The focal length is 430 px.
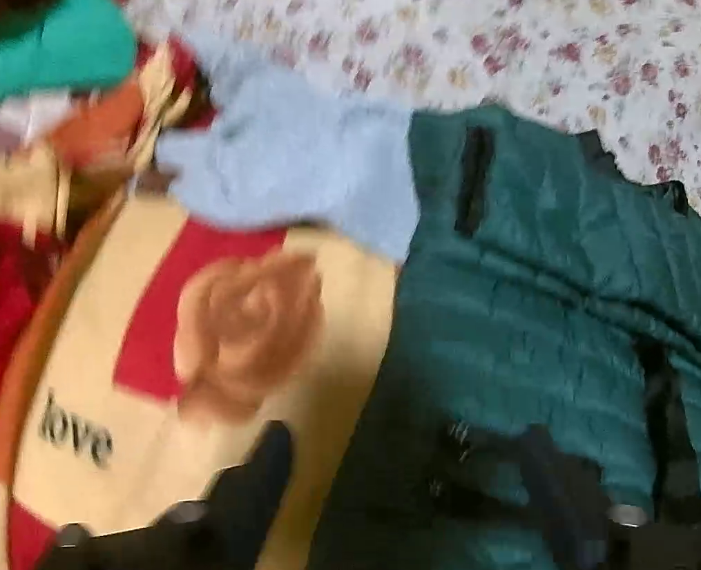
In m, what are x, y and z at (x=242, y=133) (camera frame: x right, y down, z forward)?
(-0.110, -0.152, 0.399)

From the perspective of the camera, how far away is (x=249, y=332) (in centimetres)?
25.7

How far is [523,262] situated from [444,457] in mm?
163

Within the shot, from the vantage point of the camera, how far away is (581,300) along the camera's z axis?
0.30 metres

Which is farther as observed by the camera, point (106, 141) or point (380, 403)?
point (106, 141)

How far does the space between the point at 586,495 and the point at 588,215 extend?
12.36 inches

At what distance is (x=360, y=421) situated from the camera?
0.21 m

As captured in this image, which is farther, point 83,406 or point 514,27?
point 514,27

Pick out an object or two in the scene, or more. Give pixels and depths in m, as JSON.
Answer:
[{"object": "jacket", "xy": [548, 305], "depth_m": 0.298}]

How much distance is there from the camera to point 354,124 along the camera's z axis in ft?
1.32

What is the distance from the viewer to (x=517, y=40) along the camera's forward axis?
41.0cm

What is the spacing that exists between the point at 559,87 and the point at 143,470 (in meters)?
0.53

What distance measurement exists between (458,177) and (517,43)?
0.24 m

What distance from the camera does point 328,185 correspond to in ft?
1.04

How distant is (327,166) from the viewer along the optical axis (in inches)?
13.48

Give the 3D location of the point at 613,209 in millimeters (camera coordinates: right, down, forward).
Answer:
(235, -75, 331)

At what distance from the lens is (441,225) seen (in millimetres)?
311

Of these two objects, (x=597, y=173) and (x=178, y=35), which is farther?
(x=178, y=35)
